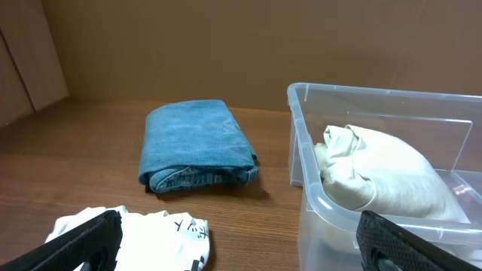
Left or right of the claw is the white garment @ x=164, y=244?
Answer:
Left, no doubt.
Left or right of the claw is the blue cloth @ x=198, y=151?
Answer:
Left, no doubt.
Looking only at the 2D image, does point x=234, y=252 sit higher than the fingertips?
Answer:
No.
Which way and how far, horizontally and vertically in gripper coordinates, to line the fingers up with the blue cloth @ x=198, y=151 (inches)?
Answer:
It's 2.5 inches to the left and 4.2 inches down in the gripper's frame.
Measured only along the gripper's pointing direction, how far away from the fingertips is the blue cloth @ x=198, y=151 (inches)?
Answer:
9.5 inches from the fingertips.
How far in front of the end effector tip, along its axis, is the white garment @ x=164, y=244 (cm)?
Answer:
10.0 centimetres ahead.
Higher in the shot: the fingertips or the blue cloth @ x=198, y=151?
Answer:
The blue cloth @ x=198, y=151 is higher in the shot.
